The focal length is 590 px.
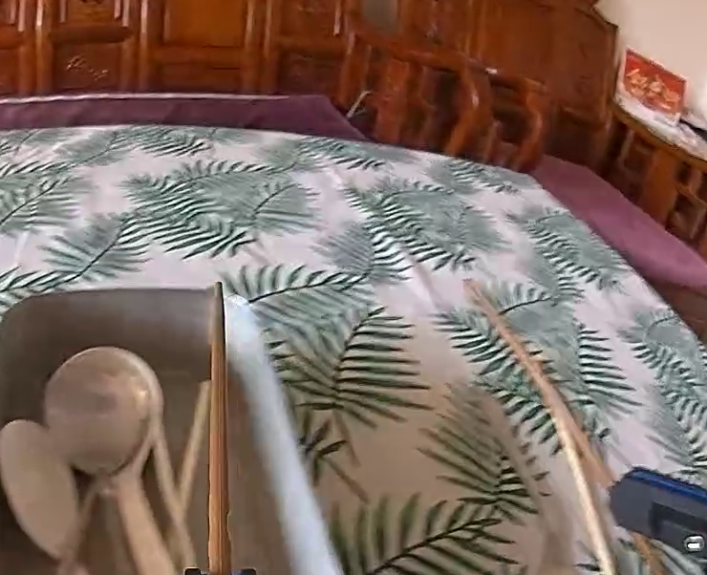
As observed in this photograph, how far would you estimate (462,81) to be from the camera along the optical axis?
870 mm

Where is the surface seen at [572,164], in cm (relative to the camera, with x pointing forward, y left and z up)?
(151.1, -60.0, 35.7)

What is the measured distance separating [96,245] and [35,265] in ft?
0.158

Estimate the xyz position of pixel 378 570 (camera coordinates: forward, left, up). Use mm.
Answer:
(234, -15, -120)

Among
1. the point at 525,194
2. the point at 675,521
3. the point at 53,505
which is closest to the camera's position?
the point at 675,521

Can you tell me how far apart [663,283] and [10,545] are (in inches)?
48.12

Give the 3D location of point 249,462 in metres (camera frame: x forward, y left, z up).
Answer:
(0.260, 0.047, -0.081)

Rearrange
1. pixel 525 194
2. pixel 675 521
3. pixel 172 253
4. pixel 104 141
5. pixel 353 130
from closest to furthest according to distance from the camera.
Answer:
1. pixel 675 521
2. pixel 172 253
3. pixel 104 141
4. pixel 525 194
5. pixel 353 130

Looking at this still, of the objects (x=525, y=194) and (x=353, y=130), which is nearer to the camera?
(x=525, y=194)

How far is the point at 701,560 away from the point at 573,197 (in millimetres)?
1122

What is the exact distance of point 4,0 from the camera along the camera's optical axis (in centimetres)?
98.3

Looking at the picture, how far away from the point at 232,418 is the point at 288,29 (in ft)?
3.801

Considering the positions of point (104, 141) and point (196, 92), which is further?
point (196, 92)

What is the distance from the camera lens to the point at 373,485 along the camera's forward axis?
27.5 centimetres

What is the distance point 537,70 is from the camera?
1.481m

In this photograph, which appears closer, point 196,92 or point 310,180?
point 310,180

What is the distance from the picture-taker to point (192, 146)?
0.600 meters

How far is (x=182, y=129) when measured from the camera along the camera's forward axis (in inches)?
25.28

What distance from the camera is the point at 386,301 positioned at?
1.391ft

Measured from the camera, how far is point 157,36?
3.740ft

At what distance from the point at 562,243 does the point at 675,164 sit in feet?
3.181

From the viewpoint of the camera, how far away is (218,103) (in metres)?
1.138

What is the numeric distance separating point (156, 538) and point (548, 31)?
162.8 centimetres
